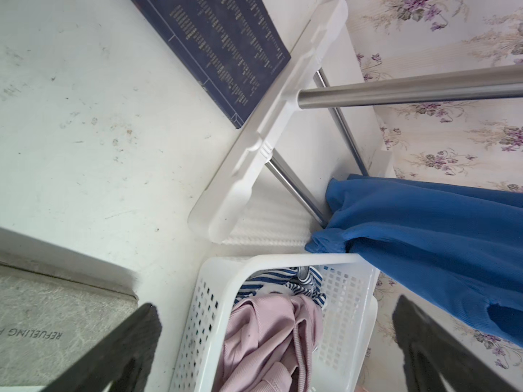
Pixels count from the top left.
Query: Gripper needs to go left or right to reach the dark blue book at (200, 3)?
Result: left
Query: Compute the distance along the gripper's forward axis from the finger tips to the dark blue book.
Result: 23.9cm
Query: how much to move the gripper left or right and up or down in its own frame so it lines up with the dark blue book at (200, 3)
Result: 8.1cm to the left, 12.6cm up
